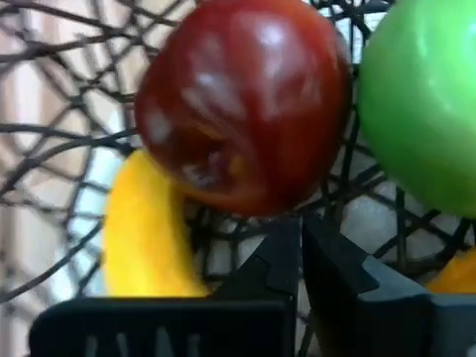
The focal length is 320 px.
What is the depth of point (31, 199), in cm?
21.4
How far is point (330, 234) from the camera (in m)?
0.088
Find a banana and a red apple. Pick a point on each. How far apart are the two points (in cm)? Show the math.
Banana: at (150, 271), depth ≈ 12.5 cm
Red apple: at (242, 105), depth ≈ 10.5 cm
Difference across the image ≈ 7.1 cm
Depth difference = 12.5 − 10.5 = 2.0 cm
Total distance = √(difference across the image² + depth difference²) = √(7.1² + 2.0²) = 7.4 cm
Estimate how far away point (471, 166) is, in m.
0.092
